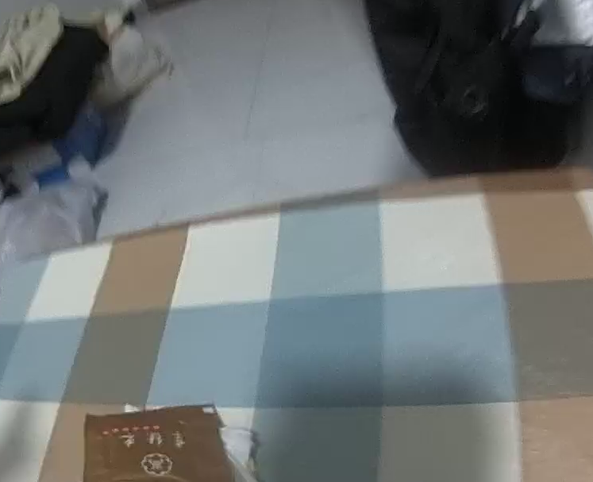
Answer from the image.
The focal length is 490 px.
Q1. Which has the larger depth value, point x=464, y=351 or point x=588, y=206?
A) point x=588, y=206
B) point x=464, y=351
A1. A) point x=588, y=206

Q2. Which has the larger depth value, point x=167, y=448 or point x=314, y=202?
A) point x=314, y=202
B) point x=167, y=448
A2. A) point x=314, y=202

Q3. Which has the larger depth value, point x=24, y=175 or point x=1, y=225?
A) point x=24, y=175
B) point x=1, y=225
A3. A) point x=24, y=175

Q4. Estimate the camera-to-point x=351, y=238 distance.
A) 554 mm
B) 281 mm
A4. B) 281 mm

